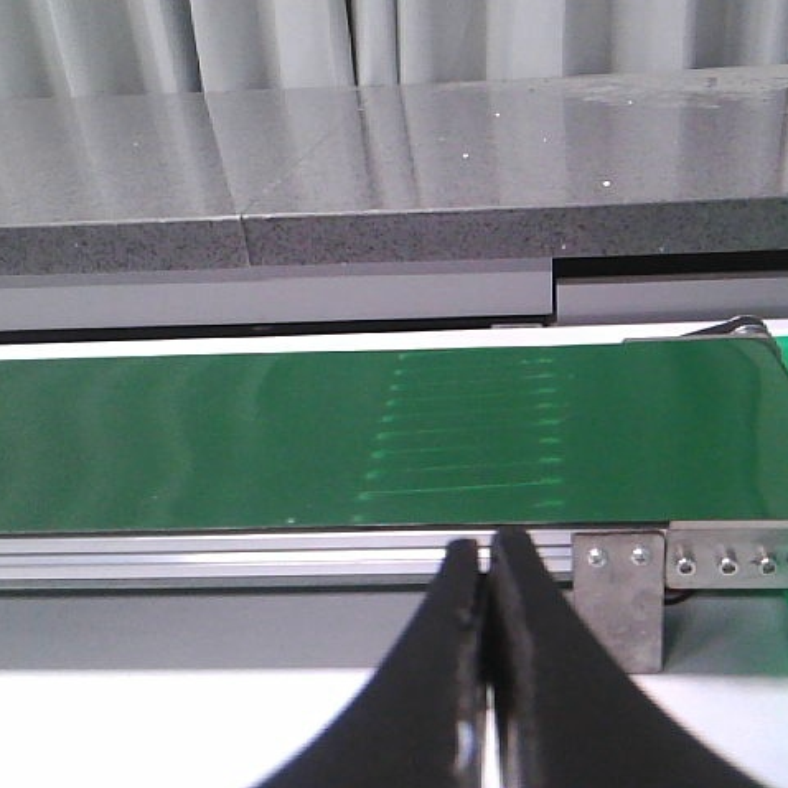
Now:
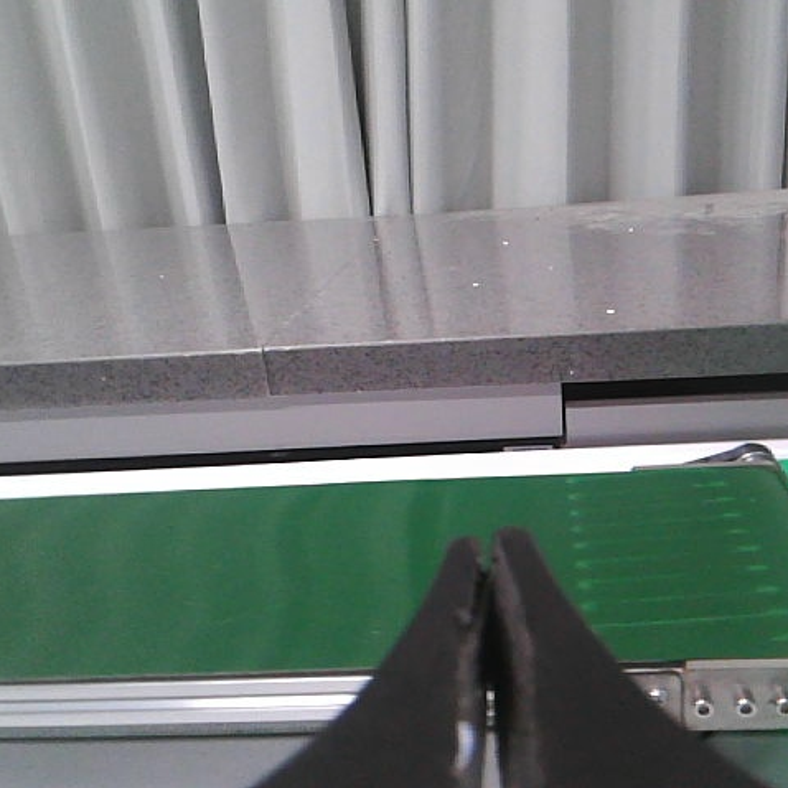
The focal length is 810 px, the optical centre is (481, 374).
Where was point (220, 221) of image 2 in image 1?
[196, 89]
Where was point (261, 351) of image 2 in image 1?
[239, 219]
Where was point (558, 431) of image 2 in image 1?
[547, 308]
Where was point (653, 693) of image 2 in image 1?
[636, 552]
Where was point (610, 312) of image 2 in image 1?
[606, 184]
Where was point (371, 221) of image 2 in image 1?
[356, 91]
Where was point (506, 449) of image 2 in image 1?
[494, 326]
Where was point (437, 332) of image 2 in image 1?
[425, 202]
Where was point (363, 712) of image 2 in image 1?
on the gripper
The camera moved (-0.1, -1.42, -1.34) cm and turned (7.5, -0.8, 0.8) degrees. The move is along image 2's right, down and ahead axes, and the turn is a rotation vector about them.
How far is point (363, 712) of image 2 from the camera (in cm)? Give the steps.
In image 1: it moves with the camera, so can't triangulate
Depth by eye ≈ 7.2 cm
